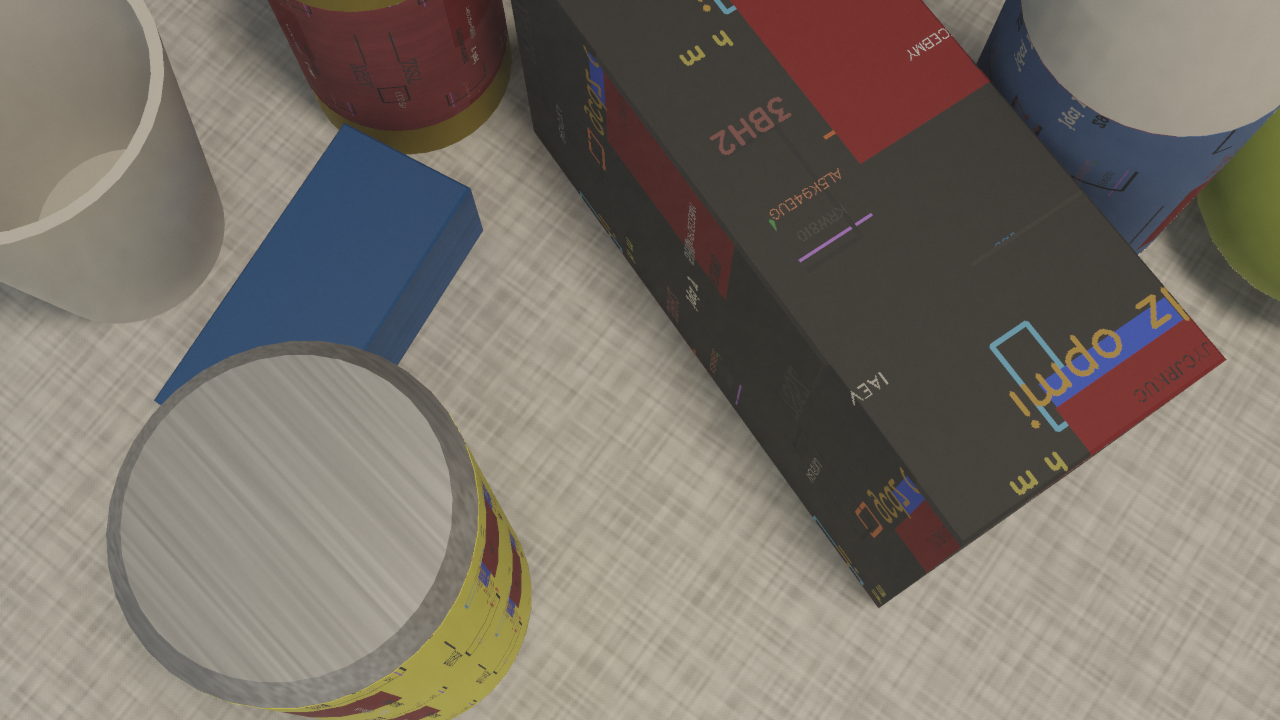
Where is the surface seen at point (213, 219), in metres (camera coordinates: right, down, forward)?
(-0.117, -0.038, 0.366)

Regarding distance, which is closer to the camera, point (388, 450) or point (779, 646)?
point (388, 450)

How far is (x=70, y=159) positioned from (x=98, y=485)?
0.310 feet

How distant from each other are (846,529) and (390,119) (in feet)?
0.543

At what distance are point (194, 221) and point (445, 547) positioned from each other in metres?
0.159

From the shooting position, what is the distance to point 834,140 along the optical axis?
0.281 metres

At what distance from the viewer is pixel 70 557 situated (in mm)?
354

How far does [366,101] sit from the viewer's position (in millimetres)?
359

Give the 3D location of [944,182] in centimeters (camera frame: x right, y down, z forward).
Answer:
(6.3, -3.7, 27.8)

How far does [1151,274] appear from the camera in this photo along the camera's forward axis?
0.271 m

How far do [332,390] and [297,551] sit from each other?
0.096 feet

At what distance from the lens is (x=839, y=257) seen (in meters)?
0.273

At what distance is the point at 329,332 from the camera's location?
0.341 meters

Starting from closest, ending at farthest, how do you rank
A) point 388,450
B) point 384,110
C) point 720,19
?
point 388,450 < point 720,19 < point 384,110

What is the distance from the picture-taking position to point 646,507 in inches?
14.06

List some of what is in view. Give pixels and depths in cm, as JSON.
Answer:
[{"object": "box", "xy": [860, 255], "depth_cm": 27.3}, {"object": "can", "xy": [317, 541], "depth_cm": 23.2}]

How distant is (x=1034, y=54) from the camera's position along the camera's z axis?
26.9 centimetres

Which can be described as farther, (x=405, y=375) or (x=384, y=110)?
(x=384, y=110)
